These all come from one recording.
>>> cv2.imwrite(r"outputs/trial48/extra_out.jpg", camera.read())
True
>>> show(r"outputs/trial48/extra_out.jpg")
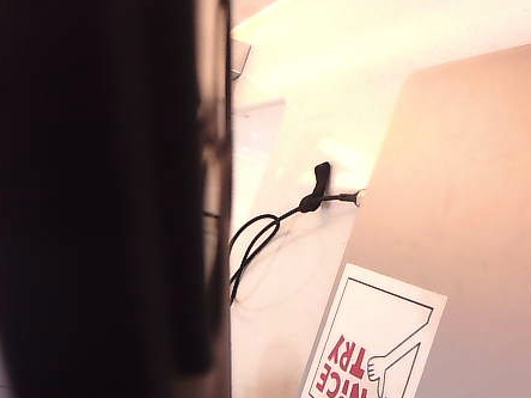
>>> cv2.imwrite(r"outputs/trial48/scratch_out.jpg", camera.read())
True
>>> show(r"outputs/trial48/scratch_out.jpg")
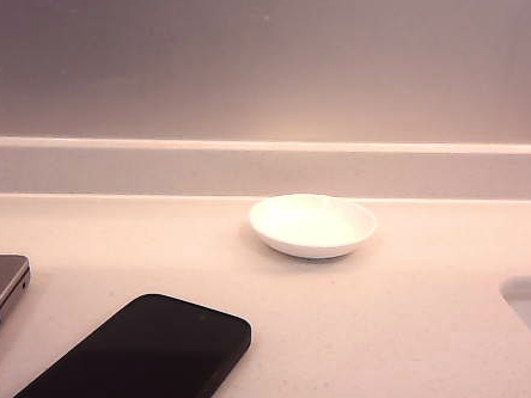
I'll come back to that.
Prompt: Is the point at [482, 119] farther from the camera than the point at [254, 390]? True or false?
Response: True.

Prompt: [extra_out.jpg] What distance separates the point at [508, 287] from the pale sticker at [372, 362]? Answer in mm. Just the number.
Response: 90

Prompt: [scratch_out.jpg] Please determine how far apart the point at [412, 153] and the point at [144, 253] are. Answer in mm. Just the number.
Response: 272

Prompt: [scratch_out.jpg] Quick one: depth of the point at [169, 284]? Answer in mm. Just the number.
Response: 377

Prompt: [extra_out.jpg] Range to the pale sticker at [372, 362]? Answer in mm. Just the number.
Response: 295

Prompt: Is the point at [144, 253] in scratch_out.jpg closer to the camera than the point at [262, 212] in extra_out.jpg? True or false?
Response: True.

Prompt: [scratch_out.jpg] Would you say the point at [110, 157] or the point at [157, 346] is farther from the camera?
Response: point at [110, 157]

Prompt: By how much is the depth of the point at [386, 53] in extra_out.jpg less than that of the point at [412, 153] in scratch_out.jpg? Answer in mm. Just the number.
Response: 90

